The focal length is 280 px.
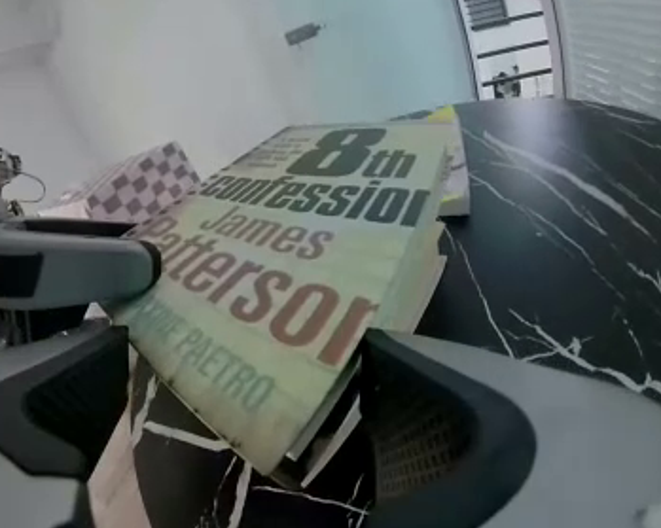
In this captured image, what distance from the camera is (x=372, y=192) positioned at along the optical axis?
11.9cm

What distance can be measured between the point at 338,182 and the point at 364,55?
5.152 ft

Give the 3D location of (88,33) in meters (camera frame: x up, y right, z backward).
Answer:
(1.709, -1.769, -1.179)

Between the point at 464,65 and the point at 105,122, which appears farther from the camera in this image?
the point at 105,122

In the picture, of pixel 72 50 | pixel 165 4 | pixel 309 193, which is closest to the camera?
pixel 309 193

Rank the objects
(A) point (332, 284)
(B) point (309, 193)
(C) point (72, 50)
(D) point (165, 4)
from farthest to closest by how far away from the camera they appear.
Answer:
(C) point (72, 50), (D) point (165, 4), (B) point (309, 193), (A) point (332, 284)

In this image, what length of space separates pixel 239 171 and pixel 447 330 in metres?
0.196

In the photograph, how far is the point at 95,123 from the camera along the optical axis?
174.8 cm

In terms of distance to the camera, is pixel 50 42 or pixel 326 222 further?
pixel 50 42

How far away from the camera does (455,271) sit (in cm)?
27.4

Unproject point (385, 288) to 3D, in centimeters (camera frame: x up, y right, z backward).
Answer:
(-0.8, 1.7, -9.3)

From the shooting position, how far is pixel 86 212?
0.879 metres

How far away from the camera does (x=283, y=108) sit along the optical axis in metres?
1.542

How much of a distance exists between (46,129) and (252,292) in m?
3.039

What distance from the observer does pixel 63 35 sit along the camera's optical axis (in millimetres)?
1163

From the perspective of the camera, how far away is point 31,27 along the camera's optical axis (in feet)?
3.303

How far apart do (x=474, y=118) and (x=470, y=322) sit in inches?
17.06

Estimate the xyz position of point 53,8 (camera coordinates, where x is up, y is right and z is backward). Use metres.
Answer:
(2.010, -2.149, -0.987)

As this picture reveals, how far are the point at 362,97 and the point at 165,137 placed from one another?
1500mm

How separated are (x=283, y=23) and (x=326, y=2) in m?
0.265

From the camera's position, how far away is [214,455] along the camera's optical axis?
0.661ft

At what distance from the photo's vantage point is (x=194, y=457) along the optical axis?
7.98 inches

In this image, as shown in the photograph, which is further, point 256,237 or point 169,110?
point 169,110
